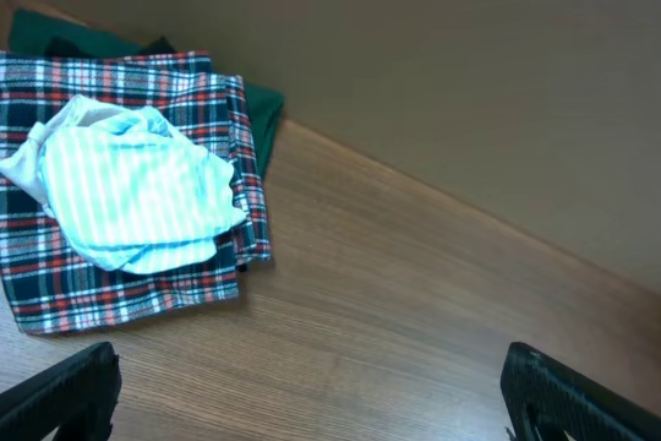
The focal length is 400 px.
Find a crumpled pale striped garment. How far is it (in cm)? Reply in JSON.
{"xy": [131, 184], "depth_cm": 31.4}
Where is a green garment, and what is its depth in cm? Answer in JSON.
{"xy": [265, 110], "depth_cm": 49.5}
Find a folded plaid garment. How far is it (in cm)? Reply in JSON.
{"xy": [105, 270], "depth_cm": 31.8}
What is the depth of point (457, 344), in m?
0.520
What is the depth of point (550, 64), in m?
0.376
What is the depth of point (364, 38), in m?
0.405
